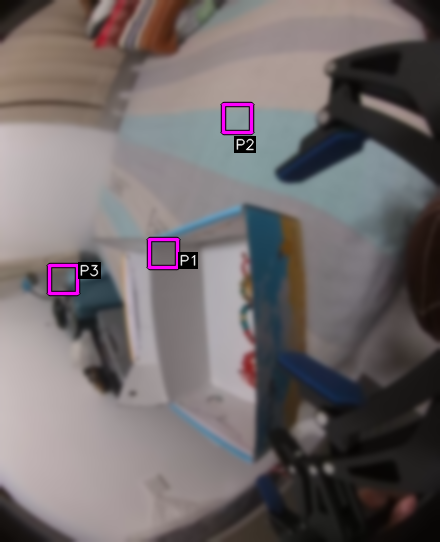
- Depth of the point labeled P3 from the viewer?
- Maybe 1100 millimetres.
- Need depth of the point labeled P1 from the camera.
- About 378 millimetres.
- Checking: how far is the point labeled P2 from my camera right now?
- The camera is 338 millimetres from the point labeled P2.
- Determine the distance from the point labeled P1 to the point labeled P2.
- About 304 millimetres.
